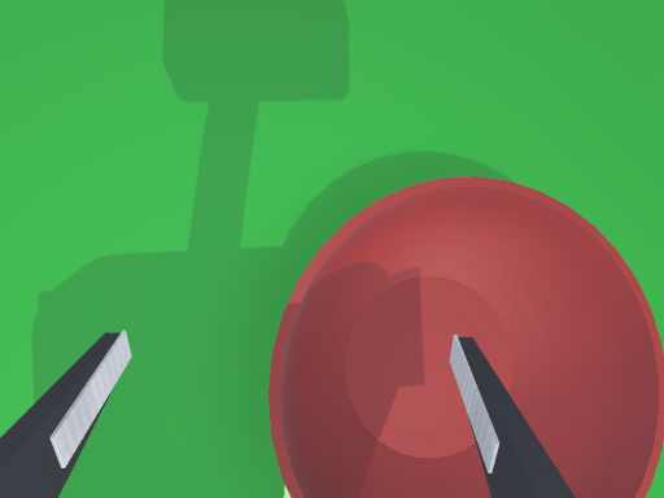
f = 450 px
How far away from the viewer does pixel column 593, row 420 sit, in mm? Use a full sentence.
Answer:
The distance between the lens and pixel column 593, row 420 is 149 mm.
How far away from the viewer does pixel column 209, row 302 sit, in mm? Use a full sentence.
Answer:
The distance between the lens and pixel column 209, row 302 is 154 mm.
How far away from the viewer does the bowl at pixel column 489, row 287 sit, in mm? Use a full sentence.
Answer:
The distance between the lens and the bowl at pixel column 489, row 287 is 165 mm.
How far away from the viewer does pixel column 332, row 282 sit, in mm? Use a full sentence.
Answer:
The distance between the lens and pixel column 332, row 282 is 142 mm.
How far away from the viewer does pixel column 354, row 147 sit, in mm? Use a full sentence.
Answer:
The distance between the lens and pixel column 354, row 147 is 169 mm.
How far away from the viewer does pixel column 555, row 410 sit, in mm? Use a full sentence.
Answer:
The distance between the lens and pixel column 555, row 410 is 157 mm.
